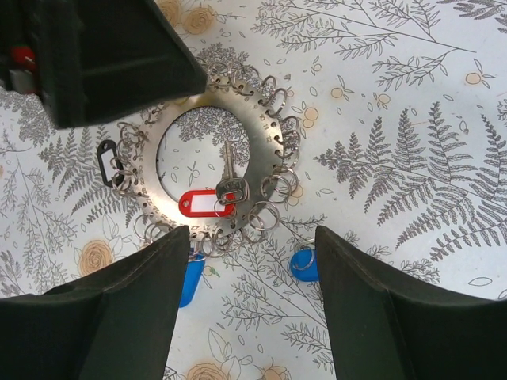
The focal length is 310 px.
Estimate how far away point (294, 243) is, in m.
0.228
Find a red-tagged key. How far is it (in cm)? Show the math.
Location: (198, 203)
Opposite edges: (206, 190), (206, 217)
Apparent size = 217 − 190 = 27 px
True size ≈ 2.2 cm
Distance = focal length × true size / apparent size = 310 × 2.2 / 27 = 25.3 cm
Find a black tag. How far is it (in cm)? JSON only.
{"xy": [106, 150], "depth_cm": 29.2}
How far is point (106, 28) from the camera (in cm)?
12.4
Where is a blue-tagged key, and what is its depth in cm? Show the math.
Location: (303, 263)
Opposite edges: (300, 242), (305, 281)
Apparent size = √((305 − 300)² + (281 − 242)²) = 39 px
True size ≈ 2.7 cm
Distance = focal length × true size / apparent size = 310 × 2.7 / 39 = 21.5 cm
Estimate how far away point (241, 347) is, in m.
0.230
